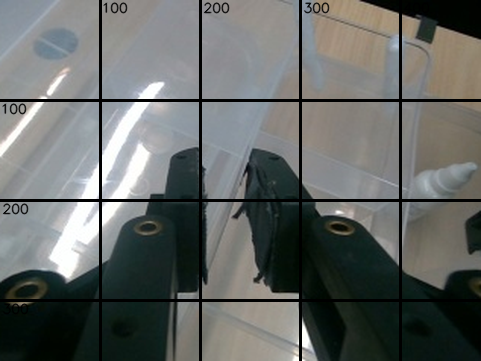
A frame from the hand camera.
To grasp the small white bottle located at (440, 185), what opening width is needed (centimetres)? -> Around 2.6 centimetres across.
